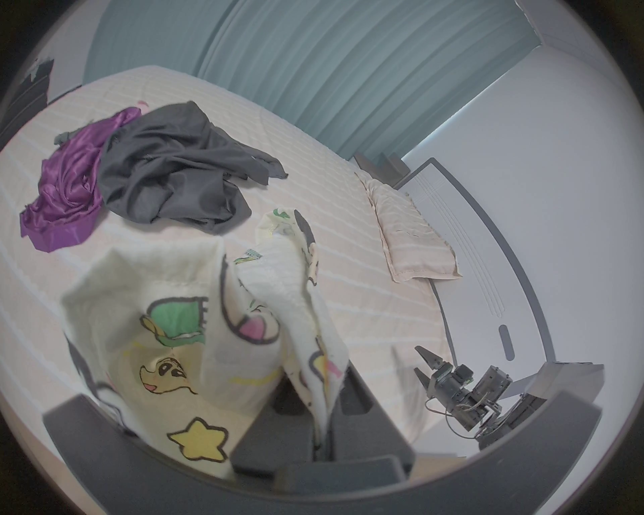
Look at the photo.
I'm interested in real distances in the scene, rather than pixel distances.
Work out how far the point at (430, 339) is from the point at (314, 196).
The distance is about 70.9 cm.
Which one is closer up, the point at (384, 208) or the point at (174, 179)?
That would be the point at (174, 179).
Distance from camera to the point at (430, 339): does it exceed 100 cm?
no
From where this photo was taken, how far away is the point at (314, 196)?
About 56.4 cm from the camera.
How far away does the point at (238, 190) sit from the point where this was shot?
Depth: 30.8 cm.
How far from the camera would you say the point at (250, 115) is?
63.4 cm.
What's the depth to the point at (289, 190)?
That's 49.6 cm.
